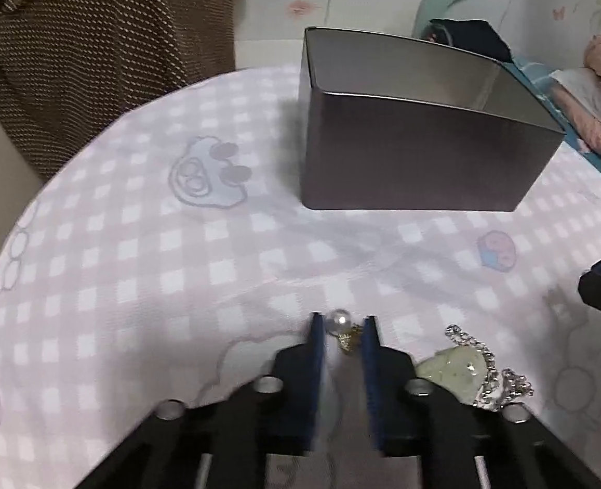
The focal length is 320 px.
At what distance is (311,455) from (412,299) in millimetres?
82

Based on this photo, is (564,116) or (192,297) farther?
(564,116)

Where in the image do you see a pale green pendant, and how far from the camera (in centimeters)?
(454,371), 11.4 centimeters

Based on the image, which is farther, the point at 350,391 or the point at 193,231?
the point at 193,231

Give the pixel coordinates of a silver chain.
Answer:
(504, 379)

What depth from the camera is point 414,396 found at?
0.07 m

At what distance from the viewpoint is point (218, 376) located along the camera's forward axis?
0.382ft

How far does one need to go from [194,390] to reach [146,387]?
0.02 metres

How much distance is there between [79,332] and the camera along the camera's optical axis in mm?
120

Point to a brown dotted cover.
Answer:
[98,51]

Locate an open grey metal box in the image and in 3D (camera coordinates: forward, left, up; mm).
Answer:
(415, 150), at (135, -52, 43)

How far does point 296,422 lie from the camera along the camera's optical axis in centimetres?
7.0

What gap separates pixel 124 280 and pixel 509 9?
1649mm

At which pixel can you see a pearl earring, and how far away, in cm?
(341, 322), 12.8 cm

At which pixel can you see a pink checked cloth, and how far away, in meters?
(135, 249), 0.148 meters

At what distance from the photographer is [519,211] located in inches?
6.90

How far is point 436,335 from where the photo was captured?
0.13m

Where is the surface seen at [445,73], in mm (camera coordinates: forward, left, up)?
(186, -99, 123)

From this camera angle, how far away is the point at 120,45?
0.39 m

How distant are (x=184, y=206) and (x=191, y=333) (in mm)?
71

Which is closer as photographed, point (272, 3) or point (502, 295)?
point (502, 295)

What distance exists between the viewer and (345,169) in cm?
14.4

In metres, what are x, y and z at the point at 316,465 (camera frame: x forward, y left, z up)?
(0.097, -0.003, -0.081)
